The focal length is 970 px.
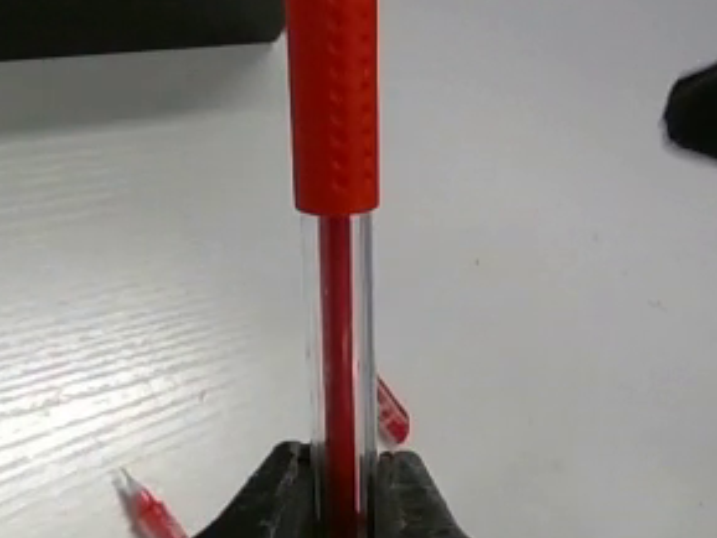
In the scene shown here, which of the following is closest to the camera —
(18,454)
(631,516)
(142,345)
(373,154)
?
(373,154)

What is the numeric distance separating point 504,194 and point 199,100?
5.73 inches

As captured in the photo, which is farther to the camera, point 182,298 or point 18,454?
point 182,298

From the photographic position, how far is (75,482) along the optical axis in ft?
0.911

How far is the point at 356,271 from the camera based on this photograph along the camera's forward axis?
10.5cm

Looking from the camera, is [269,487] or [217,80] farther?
[217,80]

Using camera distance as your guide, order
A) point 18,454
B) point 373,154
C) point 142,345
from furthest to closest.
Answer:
point 142,345 > point 18,454 > point 373,154

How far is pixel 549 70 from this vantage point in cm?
51.1

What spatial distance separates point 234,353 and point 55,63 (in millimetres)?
120

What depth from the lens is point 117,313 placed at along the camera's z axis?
0.312 m

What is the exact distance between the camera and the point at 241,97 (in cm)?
38.8

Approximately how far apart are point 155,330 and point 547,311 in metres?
0.180

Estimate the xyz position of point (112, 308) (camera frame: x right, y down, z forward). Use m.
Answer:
(-0.078, 0.013, 0.313)

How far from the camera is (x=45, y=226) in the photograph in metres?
0.315

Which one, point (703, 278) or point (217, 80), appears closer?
point (217, 80)

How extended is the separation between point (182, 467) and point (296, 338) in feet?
0.221

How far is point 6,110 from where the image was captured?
0.329m

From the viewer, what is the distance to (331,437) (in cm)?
11.1

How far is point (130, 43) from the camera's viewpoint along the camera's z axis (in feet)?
1.189

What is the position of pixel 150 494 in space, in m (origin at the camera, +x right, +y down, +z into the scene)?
(-0.061, 0.067, 0.283)

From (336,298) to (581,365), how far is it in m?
0.326

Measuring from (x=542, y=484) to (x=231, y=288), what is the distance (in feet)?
0.462

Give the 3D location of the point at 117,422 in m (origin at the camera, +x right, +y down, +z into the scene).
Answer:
(-0.073, 0.047, 0.293)
